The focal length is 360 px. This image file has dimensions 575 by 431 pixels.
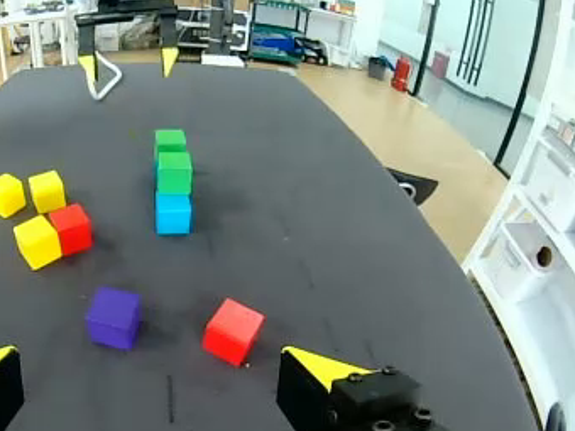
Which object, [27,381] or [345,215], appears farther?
[345,215]

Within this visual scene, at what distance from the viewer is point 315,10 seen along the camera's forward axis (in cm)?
395.4

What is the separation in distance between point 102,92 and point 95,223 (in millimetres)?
382

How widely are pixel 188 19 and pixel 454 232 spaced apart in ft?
10.127

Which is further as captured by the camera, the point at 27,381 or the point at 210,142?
the point at 210,142

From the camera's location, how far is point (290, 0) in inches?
156.04

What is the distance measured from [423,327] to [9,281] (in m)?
0.362

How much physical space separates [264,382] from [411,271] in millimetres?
202

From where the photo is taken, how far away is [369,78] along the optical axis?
4377mm

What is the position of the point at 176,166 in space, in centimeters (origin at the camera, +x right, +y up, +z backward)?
(-9.6, 4.4, -30.2)

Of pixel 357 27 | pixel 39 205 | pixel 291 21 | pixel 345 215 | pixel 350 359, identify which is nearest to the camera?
pixel 350 359

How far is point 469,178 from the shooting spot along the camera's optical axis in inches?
106.81

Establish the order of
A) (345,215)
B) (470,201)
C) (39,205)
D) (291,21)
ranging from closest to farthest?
(39,205) < (345,215) < (470,201) < (291,21)

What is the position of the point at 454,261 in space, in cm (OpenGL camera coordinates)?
(20.2, -4.9, -38.9)

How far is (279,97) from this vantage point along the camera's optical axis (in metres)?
0.689

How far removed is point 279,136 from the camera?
1.745 ft

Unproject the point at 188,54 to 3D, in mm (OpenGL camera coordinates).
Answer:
(-884, 1613, -3218)

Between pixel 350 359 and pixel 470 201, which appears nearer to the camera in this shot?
pixel 350 359

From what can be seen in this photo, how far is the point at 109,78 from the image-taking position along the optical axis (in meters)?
0.626

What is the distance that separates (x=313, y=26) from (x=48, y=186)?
471.0cm

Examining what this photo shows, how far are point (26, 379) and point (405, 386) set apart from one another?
0.224m

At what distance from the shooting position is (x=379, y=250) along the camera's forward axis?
367mm

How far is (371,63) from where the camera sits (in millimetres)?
4478
